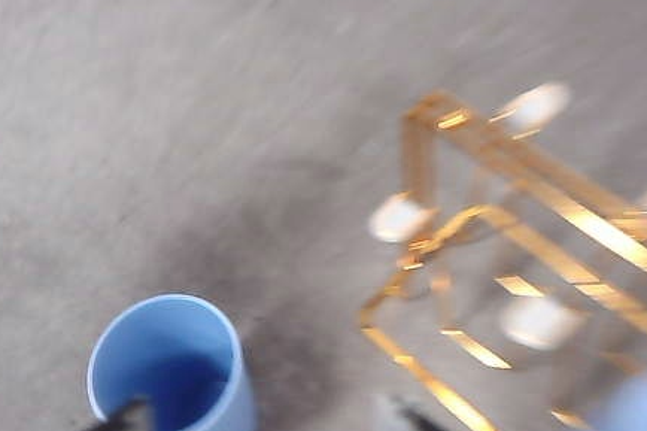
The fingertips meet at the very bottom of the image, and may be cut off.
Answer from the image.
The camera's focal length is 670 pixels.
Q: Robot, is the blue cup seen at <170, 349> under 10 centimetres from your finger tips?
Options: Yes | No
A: No
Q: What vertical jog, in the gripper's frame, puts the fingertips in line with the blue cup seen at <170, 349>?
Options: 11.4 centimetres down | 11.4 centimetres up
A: 11.4 centimetres down
